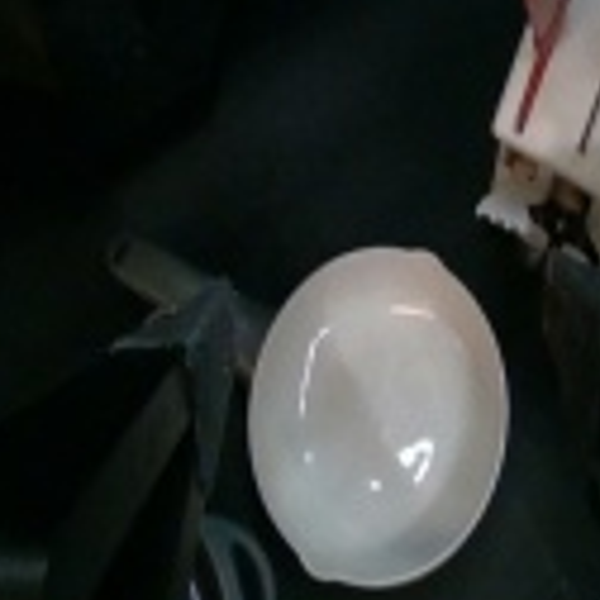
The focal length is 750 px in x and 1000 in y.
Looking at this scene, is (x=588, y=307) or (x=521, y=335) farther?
(x=521, y=335)

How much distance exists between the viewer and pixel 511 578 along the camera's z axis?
33.5 centimetres

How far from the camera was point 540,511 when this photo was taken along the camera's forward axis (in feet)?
1.12

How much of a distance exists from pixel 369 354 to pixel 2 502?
0.29 metres

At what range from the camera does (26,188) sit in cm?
42.0

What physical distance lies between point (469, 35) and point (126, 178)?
0.20 meters

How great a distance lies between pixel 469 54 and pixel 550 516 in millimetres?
190

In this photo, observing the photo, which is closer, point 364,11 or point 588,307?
point 588,307

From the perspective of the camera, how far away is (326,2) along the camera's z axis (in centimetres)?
43.0

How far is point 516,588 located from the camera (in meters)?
0.33

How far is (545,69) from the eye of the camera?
10.69 inches

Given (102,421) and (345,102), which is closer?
(102,421)

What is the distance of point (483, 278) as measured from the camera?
370mm

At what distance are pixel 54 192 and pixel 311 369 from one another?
16.5 cm

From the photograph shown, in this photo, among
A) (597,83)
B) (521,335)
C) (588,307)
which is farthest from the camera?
(521,335)

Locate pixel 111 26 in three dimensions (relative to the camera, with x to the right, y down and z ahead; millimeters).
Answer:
(-98, -107, 390)

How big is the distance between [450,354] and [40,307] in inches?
8.36

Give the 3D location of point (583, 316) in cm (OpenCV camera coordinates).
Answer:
(4.8, 0.2, 12.5)

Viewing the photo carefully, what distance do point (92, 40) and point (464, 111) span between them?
0.652 ft

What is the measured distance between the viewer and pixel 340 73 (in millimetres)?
415

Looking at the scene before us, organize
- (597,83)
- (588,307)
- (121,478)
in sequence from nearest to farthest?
(121,478)
(588,307)
(597,83)

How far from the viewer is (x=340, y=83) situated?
41.4 centimetres

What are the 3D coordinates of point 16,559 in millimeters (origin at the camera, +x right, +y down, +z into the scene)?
(-27, 18, 75)
